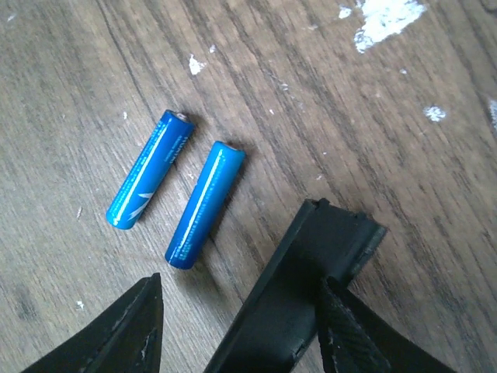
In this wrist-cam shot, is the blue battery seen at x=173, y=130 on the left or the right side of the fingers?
Should be left.
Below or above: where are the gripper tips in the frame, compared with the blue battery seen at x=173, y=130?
The gripper tips appear below the blue battery seen at x=173, y=130 in the frame.
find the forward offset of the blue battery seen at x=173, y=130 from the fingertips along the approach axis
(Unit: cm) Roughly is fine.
Estimated 2 cm.
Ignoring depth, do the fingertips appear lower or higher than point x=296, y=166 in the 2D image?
In the 2D image, the fingertips appear lower than point x=296, y=166.
